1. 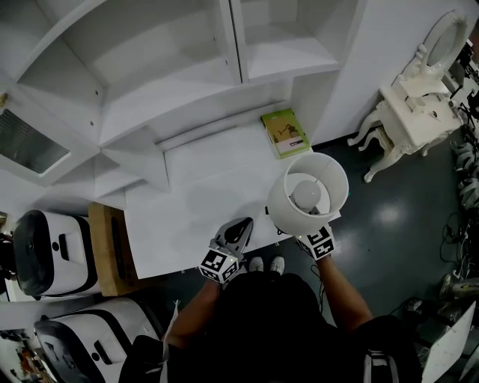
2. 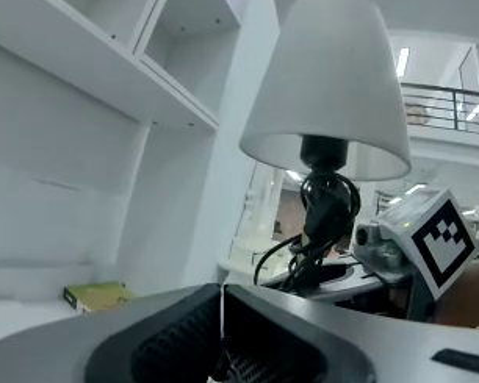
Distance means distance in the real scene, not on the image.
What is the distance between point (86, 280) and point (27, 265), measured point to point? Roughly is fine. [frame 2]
0.17 meters
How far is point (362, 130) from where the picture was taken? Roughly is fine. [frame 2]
0.15 meters
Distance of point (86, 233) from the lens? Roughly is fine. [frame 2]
0.54 meters
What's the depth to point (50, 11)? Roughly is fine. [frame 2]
0.19 meters
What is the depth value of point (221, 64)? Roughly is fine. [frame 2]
0.57 meters
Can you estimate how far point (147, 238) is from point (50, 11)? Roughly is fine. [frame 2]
0.53 meters
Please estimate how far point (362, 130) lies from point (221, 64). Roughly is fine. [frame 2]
0.53 meters
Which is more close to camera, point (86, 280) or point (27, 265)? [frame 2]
point (27, 265)
